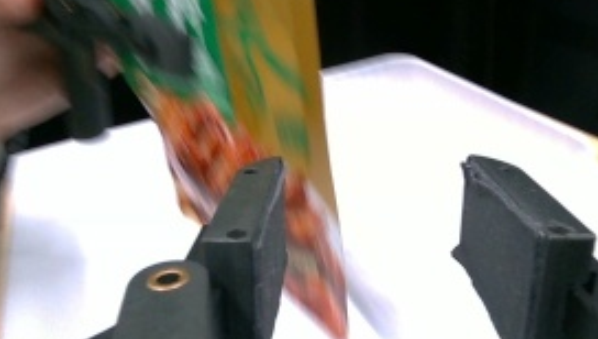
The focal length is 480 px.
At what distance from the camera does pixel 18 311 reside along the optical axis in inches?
13.50

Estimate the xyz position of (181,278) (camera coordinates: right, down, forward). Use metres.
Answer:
(-0.016, 0.015, 0.068)

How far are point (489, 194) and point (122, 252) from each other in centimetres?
34.9

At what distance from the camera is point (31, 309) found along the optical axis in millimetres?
344

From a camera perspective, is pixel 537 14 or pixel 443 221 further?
pixel 537 14

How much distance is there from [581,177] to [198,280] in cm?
43.2

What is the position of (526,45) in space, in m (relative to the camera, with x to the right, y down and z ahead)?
(0.928, -0.507, 1.871)

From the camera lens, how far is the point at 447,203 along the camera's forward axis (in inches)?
15.67

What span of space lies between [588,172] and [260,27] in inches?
14.95

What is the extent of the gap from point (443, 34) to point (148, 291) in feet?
7.07

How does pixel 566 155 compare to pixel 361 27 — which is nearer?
pixel 566 155

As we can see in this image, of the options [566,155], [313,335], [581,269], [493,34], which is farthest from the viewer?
[493,34]

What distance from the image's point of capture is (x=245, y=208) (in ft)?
0.27

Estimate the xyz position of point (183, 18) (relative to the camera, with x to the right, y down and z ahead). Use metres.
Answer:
(-0.045, -0.060, 0.192)

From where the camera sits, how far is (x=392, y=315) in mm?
305

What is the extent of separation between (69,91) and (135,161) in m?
0.21

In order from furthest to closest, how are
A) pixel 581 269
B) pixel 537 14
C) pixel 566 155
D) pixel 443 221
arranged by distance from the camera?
pixel 537 14
pixel 566 155
pixel 443 221
pixel 581 269

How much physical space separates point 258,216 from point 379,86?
1.646 feet

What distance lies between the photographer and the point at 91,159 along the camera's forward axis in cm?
51.4

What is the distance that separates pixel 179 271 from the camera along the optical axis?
0.07 meters

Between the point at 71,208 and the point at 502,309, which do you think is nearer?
the point at 502,309

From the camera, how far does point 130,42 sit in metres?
0.22

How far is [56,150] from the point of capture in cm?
53.6
